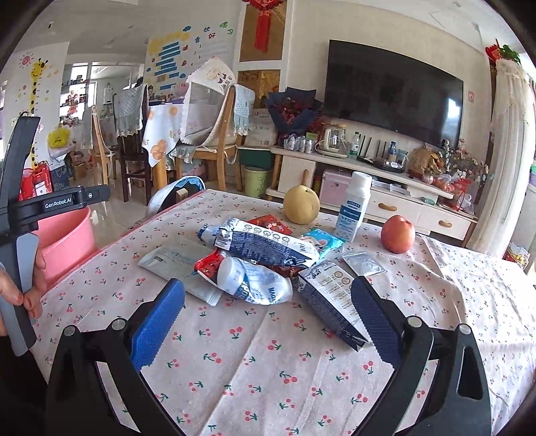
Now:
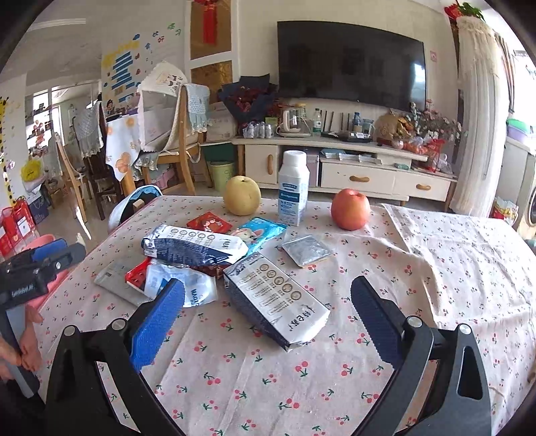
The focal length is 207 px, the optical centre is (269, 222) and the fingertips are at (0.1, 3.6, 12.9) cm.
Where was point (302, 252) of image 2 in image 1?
[361, 266]
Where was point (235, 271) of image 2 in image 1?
[310, 275]
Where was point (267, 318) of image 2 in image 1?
[347, 319]
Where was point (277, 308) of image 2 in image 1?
[354, 311]
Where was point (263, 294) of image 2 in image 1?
[341, 298]
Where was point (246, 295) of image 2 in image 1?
[326, 298]
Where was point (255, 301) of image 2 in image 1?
[335, 304]
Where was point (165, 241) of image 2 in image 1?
[245, 235]
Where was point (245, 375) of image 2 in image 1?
[320, 373]
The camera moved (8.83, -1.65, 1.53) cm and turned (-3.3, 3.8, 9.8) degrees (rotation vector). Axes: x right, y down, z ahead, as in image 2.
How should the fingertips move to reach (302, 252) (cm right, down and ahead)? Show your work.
In image 1: (361, 266)
Lens distortion: too large to triangulate
Depth ≈ 30.5 cm
Right of the camera ≈ 4.9 cm
Down from the camera ≈ 4.6 cm
Offset = (right, down, depth) - fingertips = (4.9, 4.6, 30.5) - (0.1, 3.6, 12.9) = (4.8, 1.0, 17.6) cm
Is that point where the fingertips would close? no
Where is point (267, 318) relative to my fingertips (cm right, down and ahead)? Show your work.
In image 1: (347, 319)
Lens distortion: too large to triangulate
Depth ≈ 18.6 cm
Right of the camera ≈ -0.2 cm
Down from the camera ≈ 9.3 cm
Offset = (right, down, depth) - fingertips = (-0.2, 9.3, 18.6) - (0.1, 3.6, 12.9) = (-0.3, 5.7, 5.7) cm
Is that point where the fingertips would close? no
